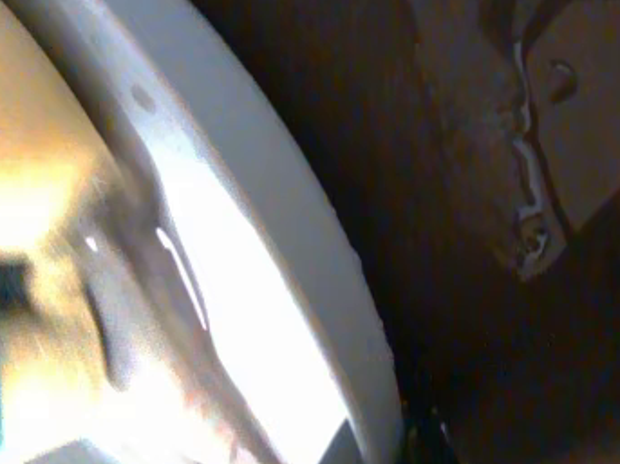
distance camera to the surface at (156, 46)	8.0 centimeters
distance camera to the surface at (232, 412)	14.2 centimeters
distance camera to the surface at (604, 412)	7.5 centimeters
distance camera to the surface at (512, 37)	6.4 centimeters
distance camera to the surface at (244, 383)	13.3 centimeters
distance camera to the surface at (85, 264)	14.2 centimeters
